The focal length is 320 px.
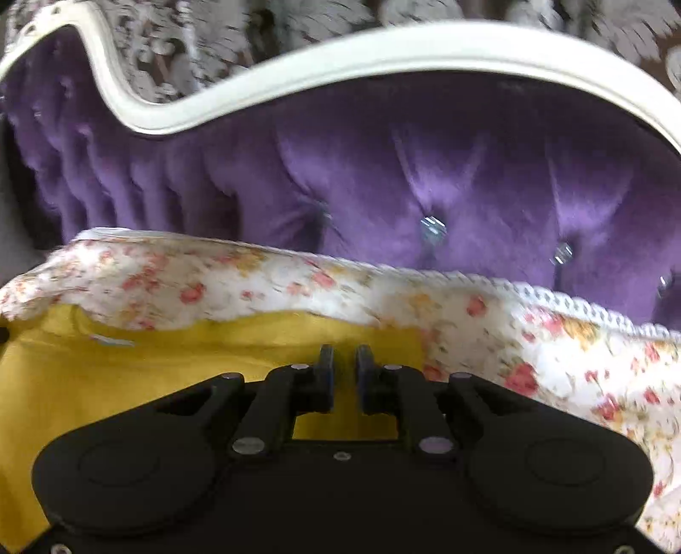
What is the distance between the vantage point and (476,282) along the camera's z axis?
0.187m

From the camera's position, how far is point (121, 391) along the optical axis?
0.150 m

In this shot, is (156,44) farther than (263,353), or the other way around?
(156,44)

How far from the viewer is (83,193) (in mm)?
395

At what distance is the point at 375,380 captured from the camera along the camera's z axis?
0.098 metres

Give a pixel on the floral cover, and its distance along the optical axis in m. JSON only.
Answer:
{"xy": [553, 362], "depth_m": 0.144}

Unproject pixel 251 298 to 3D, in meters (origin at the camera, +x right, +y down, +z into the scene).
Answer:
(-0.067, 0.013, 0.224)

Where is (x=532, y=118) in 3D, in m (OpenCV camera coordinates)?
(0.114, -0.098, 0.149)

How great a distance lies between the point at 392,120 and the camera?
7.42 inches

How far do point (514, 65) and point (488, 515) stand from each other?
22.6cm

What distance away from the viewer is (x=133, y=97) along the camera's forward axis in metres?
0.340

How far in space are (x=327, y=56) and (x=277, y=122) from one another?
6.9 cm

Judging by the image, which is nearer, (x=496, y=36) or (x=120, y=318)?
(x=496, y=36)

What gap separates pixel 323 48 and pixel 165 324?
0.250m

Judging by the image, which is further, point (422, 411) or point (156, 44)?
point (156, 44)

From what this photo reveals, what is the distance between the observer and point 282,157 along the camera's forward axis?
234 mm

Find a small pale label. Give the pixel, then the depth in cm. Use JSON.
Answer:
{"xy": [113, 341], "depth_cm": 18.9}

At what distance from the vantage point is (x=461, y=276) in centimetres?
19.4

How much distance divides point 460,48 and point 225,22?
0.767 ft
